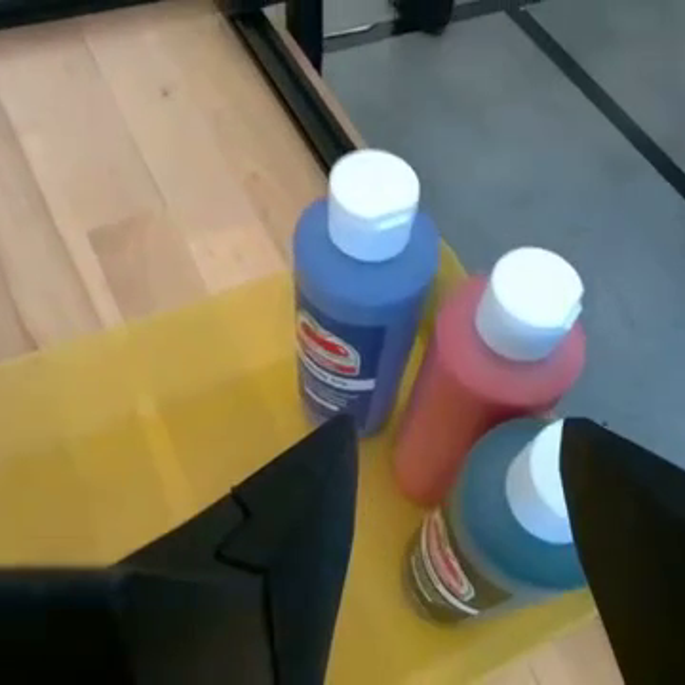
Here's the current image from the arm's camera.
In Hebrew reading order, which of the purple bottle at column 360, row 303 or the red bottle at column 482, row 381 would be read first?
The red bottle
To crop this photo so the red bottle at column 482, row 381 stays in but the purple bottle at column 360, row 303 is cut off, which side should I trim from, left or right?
Left
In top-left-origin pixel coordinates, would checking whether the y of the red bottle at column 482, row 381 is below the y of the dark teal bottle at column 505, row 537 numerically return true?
Yes
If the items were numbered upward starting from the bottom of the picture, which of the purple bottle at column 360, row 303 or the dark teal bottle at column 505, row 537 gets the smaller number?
The dark teal bottle
